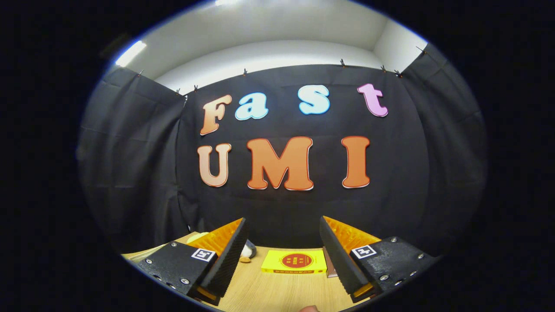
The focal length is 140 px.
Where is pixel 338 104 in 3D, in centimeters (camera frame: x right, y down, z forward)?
(32.4, -37.3, 70.6)

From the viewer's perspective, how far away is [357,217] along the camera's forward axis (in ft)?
1.984

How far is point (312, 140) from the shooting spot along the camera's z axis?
718 millimetres

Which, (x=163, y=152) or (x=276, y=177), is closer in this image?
(x=276, y=177)

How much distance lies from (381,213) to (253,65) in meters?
1.567

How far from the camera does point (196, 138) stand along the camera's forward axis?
0.961 metres

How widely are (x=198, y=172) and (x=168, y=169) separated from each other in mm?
299

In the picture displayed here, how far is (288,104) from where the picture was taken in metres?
0.783

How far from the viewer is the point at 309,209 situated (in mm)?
675

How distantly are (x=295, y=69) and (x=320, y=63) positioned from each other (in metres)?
0.236

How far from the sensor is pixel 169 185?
2.798 ft

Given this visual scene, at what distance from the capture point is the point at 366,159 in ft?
2.087

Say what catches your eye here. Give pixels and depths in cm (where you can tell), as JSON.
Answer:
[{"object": "wooden table", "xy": [268, 290]}, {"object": "yellow box", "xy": [294, 261], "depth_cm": 43.2}, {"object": "black cloth wall", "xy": [286, 208], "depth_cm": 70.7}, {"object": "pale shoe", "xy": [249, 251], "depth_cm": 48.6}]

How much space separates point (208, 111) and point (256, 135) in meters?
0.546

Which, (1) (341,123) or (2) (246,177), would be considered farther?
(2) (246,177)

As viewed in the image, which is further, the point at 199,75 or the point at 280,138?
the point at 199,75

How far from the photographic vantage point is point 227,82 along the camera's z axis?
0.967m

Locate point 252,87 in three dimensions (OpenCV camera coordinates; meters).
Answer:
(-0.214, -0.610, 0.880)
